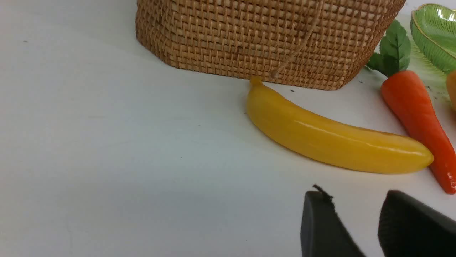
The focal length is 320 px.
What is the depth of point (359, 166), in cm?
27.9
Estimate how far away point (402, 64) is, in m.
0.373
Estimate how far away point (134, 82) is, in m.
0.299
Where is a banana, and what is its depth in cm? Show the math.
Position in the image: (335, 139)
Opposite edges: (246, 102), (417, 171)
Apparent size = √((417 - 246)² + (171 - 102)²) = 184 px
Physical size ≈ 16.6 cm
Depth = focal length × physical size / apparent size = 320 × 16.6 / 184 = 28.9 cm
